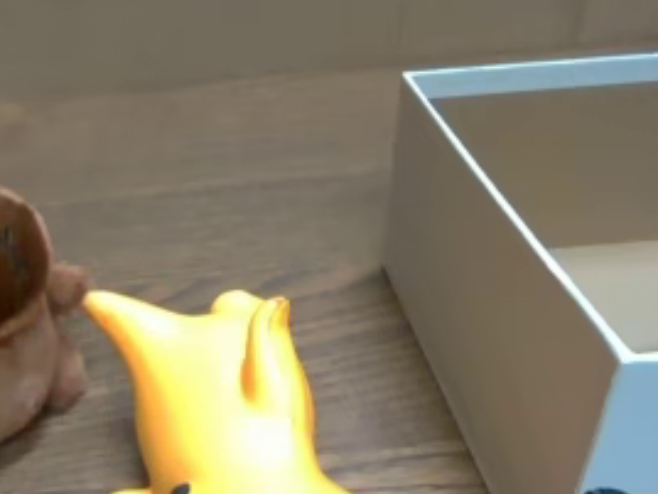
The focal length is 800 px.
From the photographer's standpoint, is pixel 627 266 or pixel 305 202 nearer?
pixel 627 266

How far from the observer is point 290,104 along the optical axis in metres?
0.575

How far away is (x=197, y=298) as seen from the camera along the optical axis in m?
0.386

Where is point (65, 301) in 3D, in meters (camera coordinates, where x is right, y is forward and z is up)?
(-0.101, 0.294, -0.021)

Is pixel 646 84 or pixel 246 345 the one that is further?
pixel 646 84

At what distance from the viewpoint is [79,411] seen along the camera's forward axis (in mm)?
319

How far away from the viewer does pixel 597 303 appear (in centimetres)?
39.6

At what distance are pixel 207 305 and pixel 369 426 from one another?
103 mm

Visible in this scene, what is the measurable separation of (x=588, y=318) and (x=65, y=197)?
32.7 cm

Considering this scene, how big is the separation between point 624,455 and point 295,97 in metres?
0.406

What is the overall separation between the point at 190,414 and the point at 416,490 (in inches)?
3.89

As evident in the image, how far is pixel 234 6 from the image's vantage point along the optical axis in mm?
574

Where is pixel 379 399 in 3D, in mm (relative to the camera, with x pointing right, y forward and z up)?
(19, 339, -63)

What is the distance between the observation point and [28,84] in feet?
1.847

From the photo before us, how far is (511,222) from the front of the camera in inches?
10.34

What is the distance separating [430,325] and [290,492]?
5.76 inches

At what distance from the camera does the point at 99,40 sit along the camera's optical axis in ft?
1.835

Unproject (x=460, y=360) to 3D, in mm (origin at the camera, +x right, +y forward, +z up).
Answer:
(48, 319, -43)

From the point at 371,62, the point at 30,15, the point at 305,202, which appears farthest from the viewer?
the point at 371,62

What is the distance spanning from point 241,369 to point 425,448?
99 mm

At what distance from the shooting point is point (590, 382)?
225 mm

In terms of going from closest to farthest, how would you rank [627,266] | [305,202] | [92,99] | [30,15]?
[627,266]
[305,202]
[30,15]
[92,99]

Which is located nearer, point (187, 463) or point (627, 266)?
point (187, 463)
